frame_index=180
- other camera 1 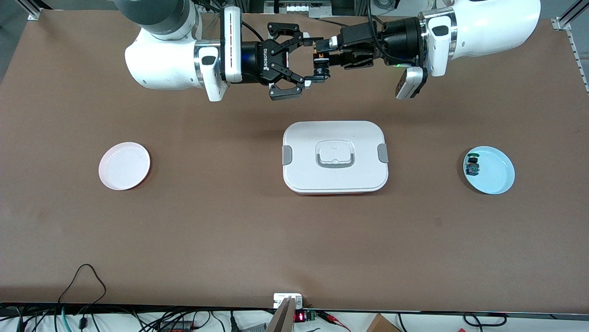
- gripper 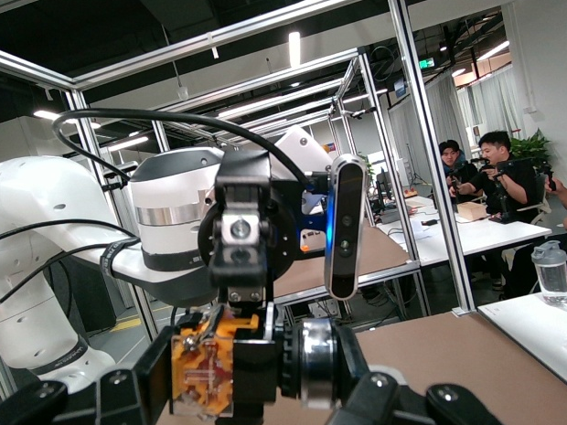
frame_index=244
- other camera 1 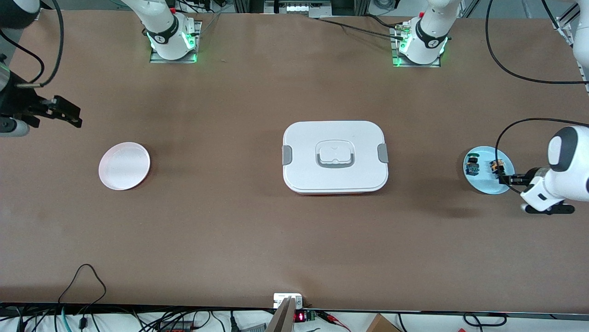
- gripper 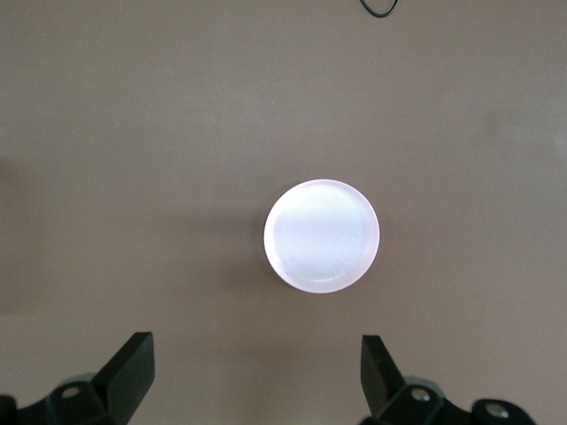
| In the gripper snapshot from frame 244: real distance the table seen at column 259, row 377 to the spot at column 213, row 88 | 487 millimeters |
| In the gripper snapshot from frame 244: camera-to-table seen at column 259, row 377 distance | 611 millimeters |
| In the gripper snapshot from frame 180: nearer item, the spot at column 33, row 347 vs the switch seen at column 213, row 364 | the switch seen at column 213, row 364 |
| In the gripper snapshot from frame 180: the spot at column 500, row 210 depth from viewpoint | 2263 millimeters |
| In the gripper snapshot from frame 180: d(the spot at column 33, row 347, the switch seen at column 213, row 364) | 635 millimeters |
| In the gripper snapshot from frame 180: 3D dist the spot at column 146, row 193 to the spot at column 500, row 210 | 2481 millimeters |
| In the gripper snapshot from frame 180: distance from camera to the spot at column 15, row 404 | 99 millimeters |
